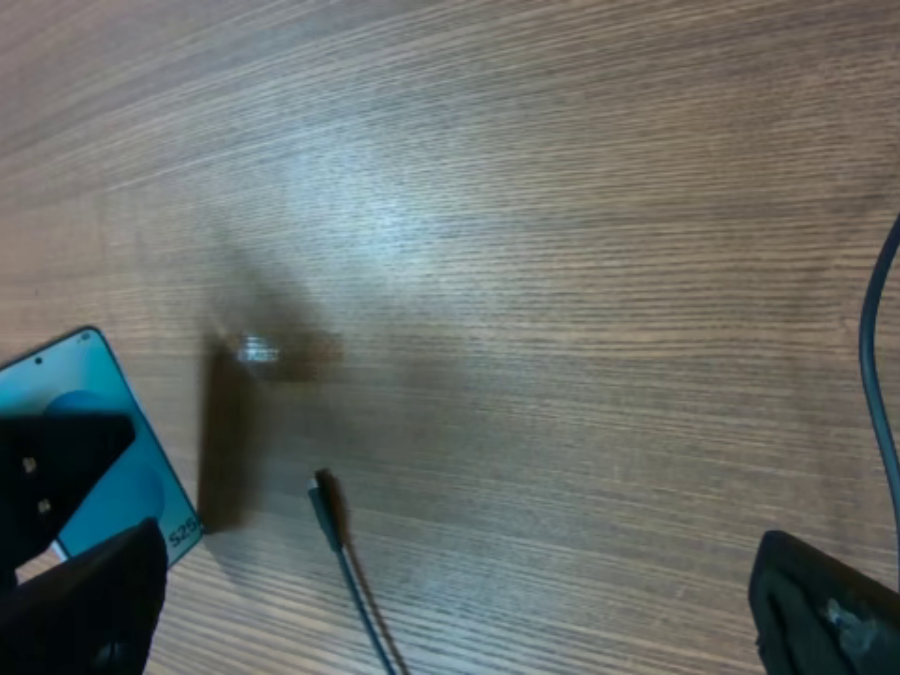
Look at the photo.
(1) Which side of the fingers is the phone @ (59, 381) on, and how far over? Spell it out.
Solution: left eight inches
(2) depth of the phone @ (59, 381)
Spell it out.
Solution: twelve inches
